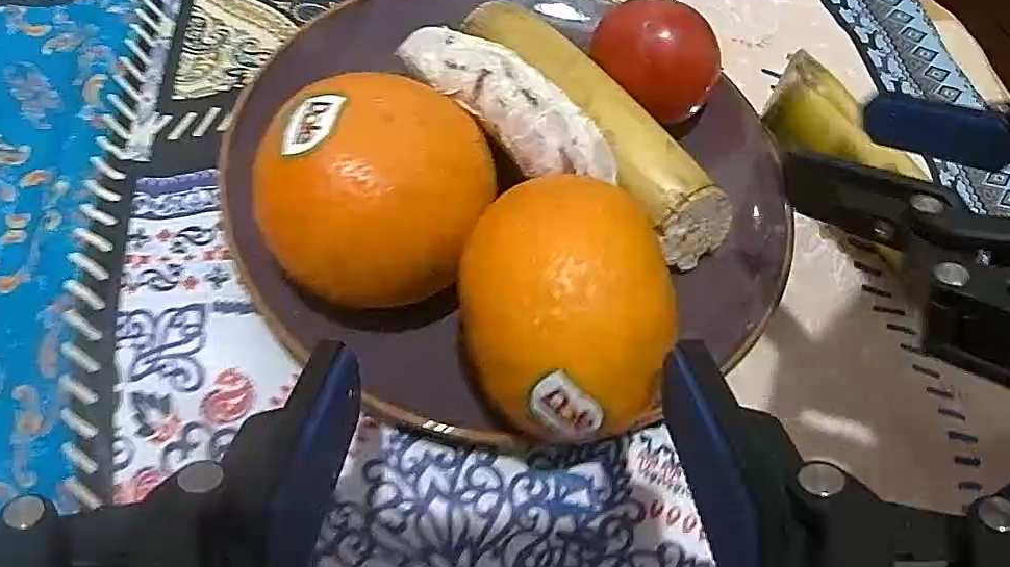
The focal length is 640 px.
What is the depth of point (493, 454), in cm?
16.6
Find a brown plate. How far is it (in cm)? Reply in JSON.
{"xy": [417, 381], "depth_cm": 16.2}
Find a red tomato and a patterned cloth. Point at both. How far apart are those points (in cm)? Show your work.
Red tomato: pixel (659, 47), depth ~ 21.6 cm
Patterned cloth: pixel (29, 84), depth ~ 21.2 cm
Gap in the image plane ~ 25.6 cm
Depth gap = 21.6 - 21.2 = 0.4 cm
Straight-line distance = sqrt(gap in the image plane**2 + depth gap**2) = sqrt(25.6**2 + 0.4**2) = 25.6 cm
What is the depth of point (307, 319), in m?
0.169
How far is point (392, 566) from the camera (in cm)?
14.1
